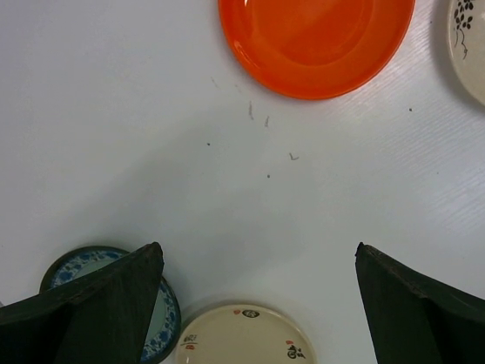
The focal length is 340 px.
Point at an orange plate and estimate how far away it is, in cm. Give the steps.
Position in the image: (307, 48)
Endpoints: (232, 49), (396, 49)
Span in the image = 396 - 232 = 164 px
Real span ≈ 13.2 cm
Depth = focal length × real span / span in the image = 340 × 13.2 / 164 = 27.4 cm
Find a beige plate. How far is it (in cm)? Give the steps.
Position in the image: (247, 361)
Endpoints: (177, 361), (315, 361)
Span in the image = 315 - 177 = 138 px
Real span ≈ 15.0 cm
Depth = focal length × real span / span in the image = 340 × 15.0 / 138 = 37.0 cm
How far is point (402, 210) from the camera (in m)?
0.320
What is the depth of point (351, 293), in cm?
34.8
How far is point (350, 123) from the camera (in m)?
0.302
